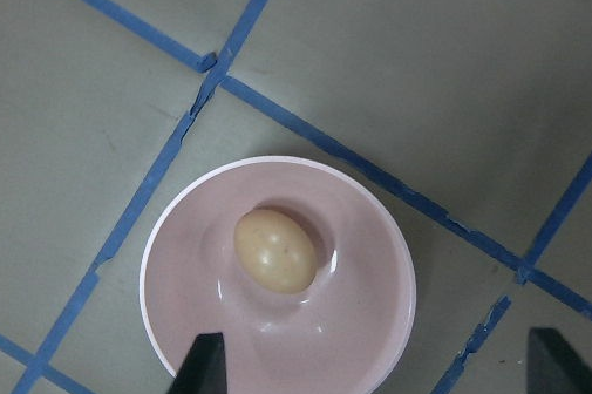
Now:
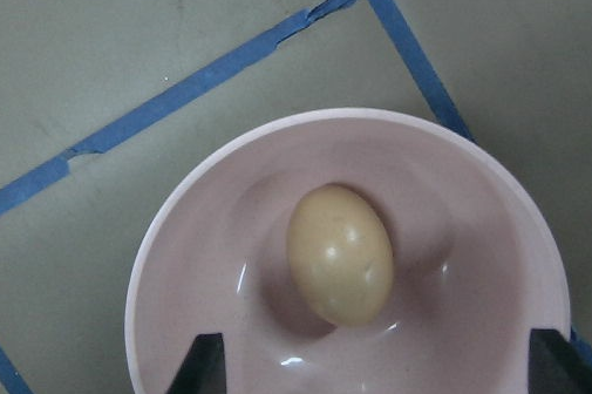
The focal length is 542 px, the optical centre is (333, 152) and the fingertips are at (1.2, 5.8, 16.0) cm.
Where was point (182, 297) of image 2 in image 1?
[188, 318]
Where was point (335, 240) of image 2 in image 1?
[264, 244]
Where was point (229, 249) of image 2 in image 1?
[210, 277]
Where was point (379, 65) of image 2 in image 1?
[248, 122]
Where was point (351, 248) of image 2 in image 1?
[275, 244]
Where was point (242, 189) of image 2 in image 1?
[198, 238]
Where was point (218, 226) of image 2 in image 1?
[195, 268]
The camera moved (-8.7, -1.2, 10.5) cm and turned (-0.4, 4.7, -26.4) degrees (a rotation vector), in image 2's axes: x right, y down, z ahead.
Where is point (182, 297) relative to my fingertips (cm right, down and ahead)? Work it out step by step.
Match in image 1: (188, 318)
Lens distortion: small
With the camera's turn undone = (188, 318) rotated by (0.4, -4.7, 26.4) degrees = (81, 225)
Shift in x = 81 − 182 = -101 px
Pixels from centre = 81 − 333 = -252 px
Depth = (focal length × move right − pixels from centre × move ahead) / shift = (542 × (-8.7) − (-252) × 10.5) / (-101) = (-4715.4 − (-2646)) / (-101) = -2069.4 / (-101) = 20.5 cm
Right of the camera = (x − centre x) × depth / focal length = (182 − 333) × 20.5 / 542 = -5.7 cm
Down from the camera = (y − centre y) × depth / focal length = (297 − 152) × 20.5 / 542 = 5.5 cm
From the fingertips = (right, down, depth) − fingertips = (-5.7, 5.5, 20.5) − (1.2, 5.8, 16.0) = (-6.9, -0.3, 4.5) cm
Would closing now pinch that exact spot? no
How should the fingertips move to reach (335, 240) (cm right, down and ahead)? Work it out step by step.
Match in image 1: (264, 244)
Lens distortion: small
With the camera's turn undone = (264, 244) rotated by (0.4, -4.7, 26.4) degrees = (186, 191)
Shift in x = 186 − 335 = -149 px
Pixels from centre = 186 − 333 = -147 px
Depth = (focal length × move right − pixels from centre × move ahead) / shift = (542 × (-8.7) − (-147) × 10.5) / (-149) = (-4715.4 − (-1543.5)) / (-149) = -3171.9 / (-149) = 21.3 cm
Right of the camera = (x − centre x) × depth / focal length = (335 − 333) × 21.3 / 542 = 0.1 cm
Down from the camera = (y − centre y) × depth / focal length = (240 − 152) × 21.3 / 542 = 3.5 cm
From the fingertips = (right, down, depth) − fingertips = (0.1, 3.5, 21.3) − (1.2, 5.8, 16.0) = (-1.1, -2.3, 5.3) cm
Would closing now pinch that exact spot? no
